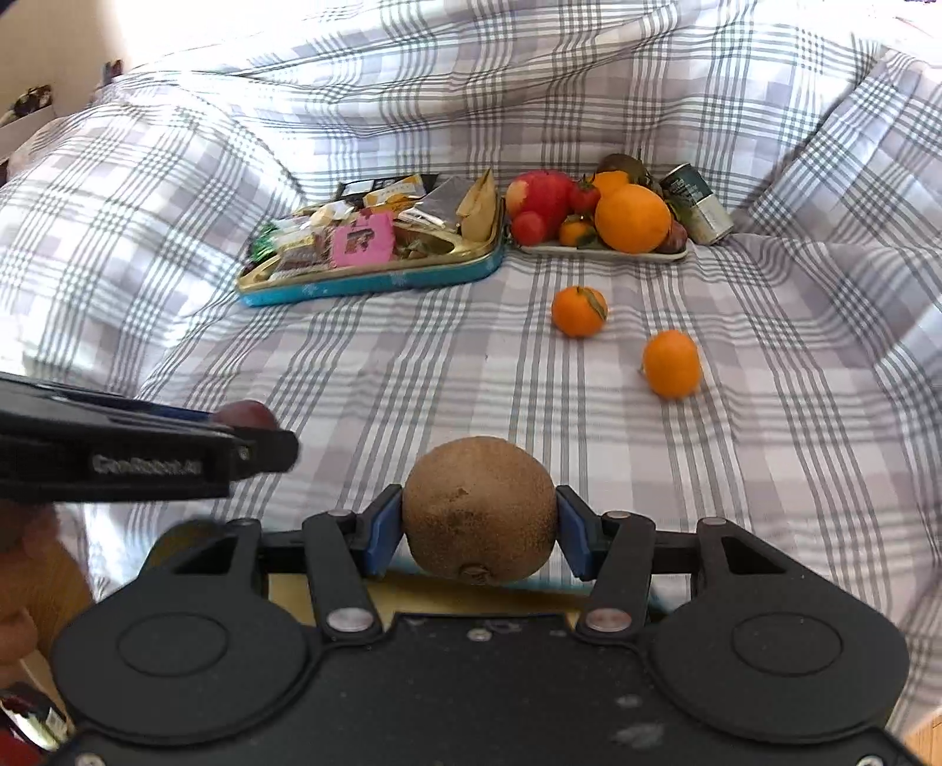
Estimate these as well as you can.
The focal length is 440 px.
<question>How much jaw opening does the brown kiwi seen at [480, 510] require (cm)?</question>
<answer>Approx. 4.3 cm.</answer>
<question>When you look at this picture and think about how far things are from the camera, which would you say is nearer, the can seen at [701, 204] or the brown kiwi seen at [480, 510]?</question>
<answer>The brown kiwi.</answer>
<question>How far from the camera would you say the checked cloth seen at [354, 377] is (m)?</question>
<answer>Approx. 0.333 m.</answer>
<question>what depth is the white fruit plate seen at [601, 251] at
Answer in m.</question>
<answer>Approx. 0.405 m.</answer>
